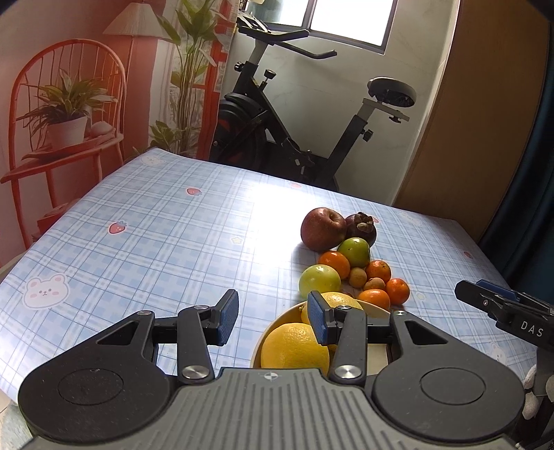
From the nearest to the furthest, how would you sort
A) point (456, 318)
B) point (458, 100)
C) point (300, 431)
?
1. point (300, 431)
2. point (456, 318)
3. point (458, 100)

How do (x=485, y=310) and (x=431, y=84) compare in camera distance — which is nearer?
(x=485, y=310)

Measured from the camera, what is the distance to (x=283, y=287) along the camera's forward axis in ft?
1.00

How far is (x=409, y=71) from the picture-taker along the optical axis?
0.97 meters

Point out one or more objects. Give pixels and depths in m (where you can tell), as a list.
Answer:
- bowl (273,328)
- large orange (294,346): 0.179 m

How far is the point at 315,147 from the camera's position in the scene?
1398 mm

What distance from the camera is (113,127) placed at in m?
0.70

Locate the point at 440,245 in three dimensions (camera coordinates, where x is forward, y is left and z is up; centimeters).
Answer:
(48.4, -36.7, -2.4)

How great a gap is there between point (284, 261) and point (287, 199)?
0.18 metres

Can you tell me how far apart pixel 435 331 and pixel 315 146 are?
143.7cm

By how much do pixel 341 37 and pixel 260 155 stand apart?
2.882 ft

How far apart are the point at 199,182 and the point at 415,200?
1.994 feet

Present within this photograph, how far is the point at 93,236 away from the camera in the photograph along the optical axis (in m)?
0.29

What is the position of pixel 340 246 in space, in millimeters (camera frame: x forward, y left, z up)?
(348, -92, -17)

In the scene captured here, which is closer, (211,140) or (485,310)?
(485,310)

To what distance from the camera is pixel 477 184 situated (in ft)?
1.87

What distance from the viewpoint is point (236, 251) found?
0.34 metres

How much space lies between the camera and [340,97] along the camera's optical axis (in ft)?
3.98
